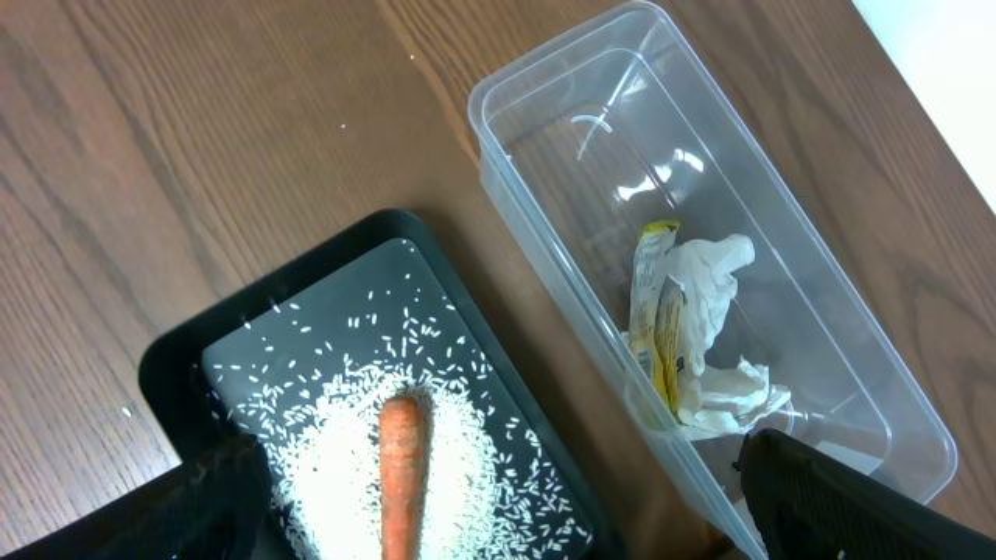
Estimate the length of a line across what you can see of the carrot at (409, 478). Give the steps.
Real size ≈ 2.6 cm
Endpoints: (382, 478), (424, 478)
Size in the image = 424 − 382 = 42 px
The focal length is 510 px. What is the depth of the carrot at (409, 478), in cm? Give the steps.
Depth = focal length × real size ÷ size in the image = 510 × 2.6 ÷ 42 = 31.6 cm
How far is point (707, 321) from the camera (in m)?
0.32
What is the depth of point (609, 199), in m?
0.37
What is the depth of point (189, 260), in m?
0.33
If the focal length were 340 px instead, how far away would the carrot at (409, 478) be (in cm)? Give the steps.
Depth = focal length × real size ÷ size in the image = 340 × 2.6 ÷ 42 = 21.0 cm
